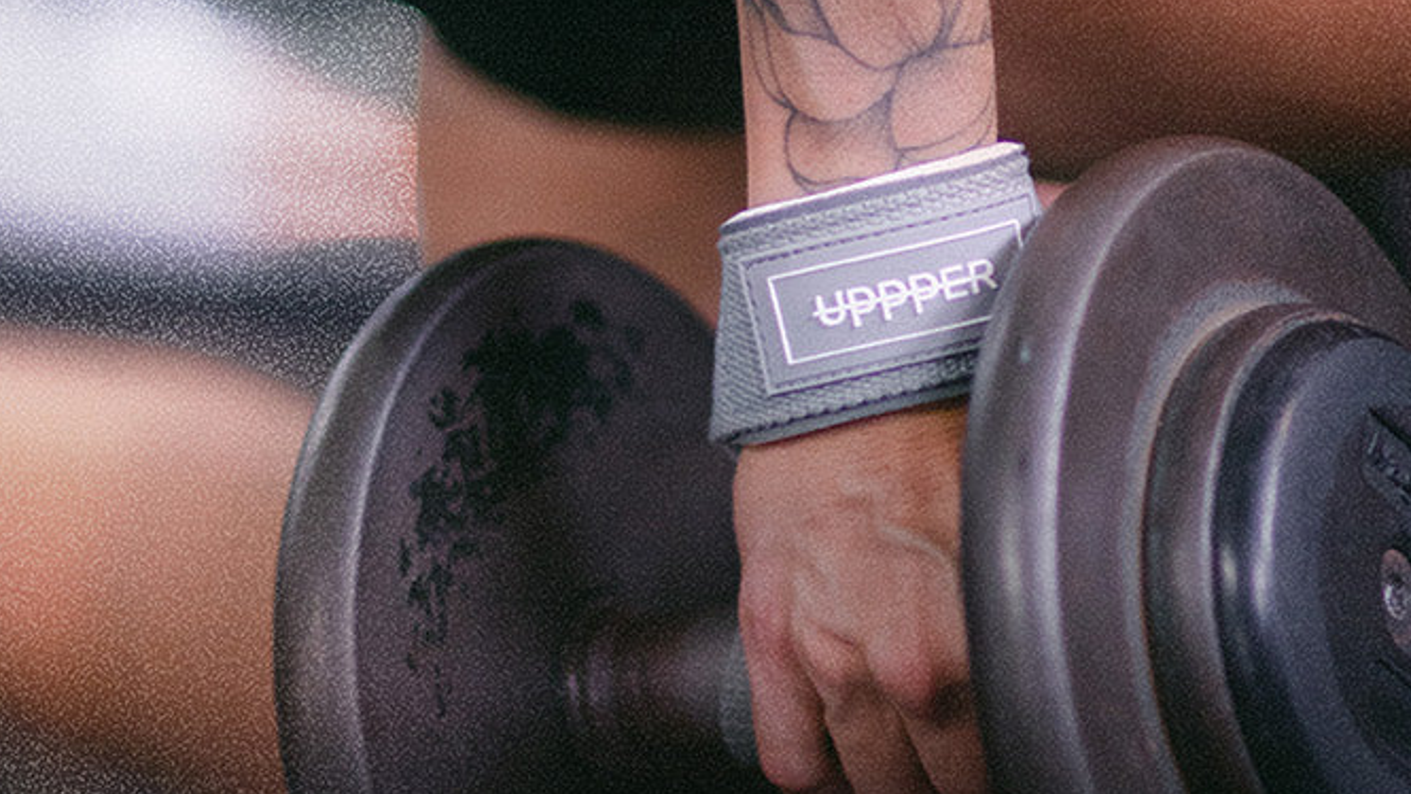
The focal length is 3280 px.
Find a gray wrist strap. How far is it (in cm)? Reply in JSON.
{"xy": [864, 296], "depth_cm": 73.9}
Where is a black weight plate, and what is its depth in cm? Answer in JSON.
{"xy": [1095, 642], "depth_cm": 70.6}
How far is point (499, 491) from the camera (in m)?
0.87
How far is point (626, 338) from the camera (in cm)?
92.1
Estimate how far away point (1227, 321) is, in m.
0.76
